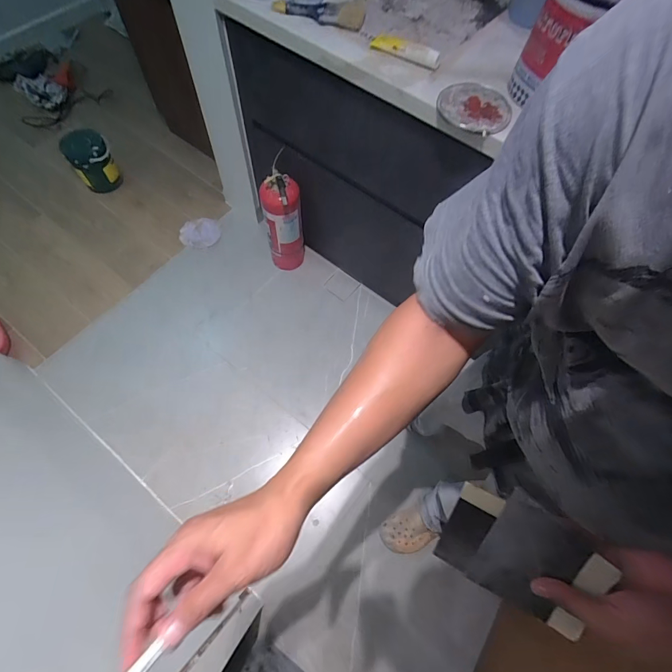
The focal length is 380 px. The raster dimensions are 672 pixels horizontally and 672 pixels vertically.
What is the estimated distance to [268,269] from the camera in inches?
65.57

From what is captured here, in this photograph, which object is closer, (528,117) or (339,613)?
(528,117)

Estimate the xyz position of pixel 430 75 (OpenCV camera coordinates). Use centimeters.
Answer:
(20.9, -57.2, 82.7)

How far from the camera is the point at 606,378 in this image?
32.6cm

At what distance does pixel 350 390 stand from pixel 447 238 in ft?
0.573

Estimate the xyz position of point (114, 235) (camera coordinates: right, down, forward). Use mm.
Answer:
(-1038, -469, 1762)

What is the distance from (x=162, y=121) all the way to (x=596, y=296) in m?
2.678

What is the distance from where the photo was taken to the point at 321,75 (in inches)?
39.61

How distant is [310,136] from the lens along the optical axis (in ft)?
3.856

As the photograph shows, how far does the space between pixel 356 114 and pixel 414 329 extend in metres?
0.844

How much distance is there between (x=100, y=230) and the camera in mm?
1771

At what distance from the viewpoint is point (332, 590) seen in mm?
1167

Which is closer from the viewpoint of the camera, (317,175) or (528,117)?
(528,117)

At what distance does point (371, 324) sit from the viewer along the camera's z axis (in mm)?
1524

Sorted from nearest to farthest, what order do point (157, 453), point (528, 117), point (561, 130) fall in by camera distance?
point (561, 130)
point (528, 117)
point (157, 453)

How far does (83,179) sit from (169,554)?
2241mm

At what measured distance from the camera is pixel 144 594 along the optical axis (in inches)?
10.90

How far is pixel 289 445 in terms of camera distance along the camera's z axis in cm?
132.7

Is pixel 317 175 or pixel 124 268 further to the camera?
pixel 124 268

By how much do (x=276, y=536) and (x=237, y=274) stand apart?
1486mm

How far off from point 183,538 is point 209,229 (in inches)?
65.50

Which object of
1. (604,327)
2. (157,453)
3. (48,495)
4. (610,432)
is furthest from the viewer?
(157,453)

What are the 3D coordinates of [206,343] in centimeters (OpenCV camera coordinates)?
(-51.7, 2.9, 150.3)
